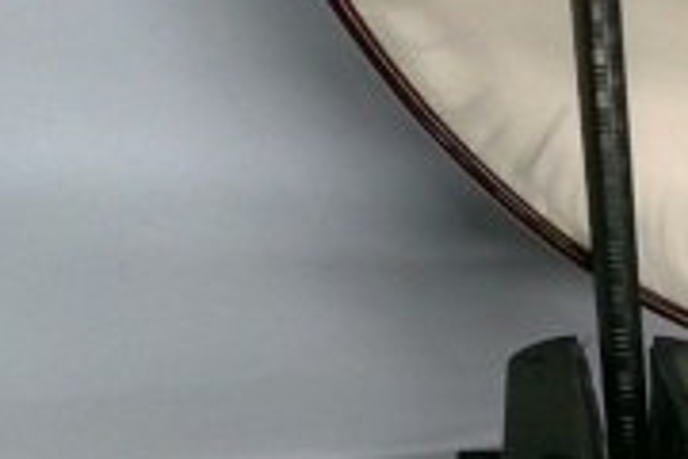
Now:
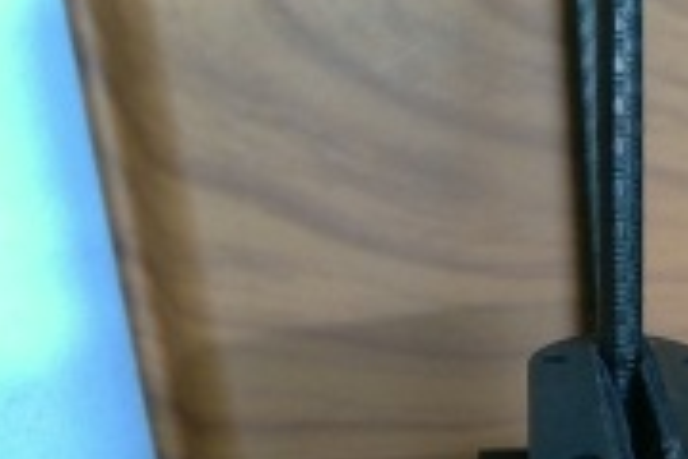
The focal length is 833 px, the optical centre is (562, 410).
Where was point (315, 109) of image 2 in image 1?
out of view
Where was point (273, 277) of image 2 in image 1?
out of view
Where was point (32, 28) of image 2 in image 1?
out of view
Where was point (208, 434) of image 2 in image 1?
out of view
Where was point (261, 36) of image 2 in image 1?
out of view
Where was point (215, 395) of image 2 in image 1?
out of view
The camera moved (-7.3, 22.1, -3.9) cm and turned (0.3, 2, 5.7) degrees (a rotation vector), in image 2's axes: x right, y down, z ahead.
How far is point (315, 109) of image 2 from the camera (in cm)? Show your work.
Match in image 1: out of view, so can't triangulate
Depth ≈ 11.3 cm
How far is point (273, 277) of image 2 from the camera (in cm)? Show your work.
Match in image 1: out of view, so can't triangulate
Depth ≈ 11.0 cm
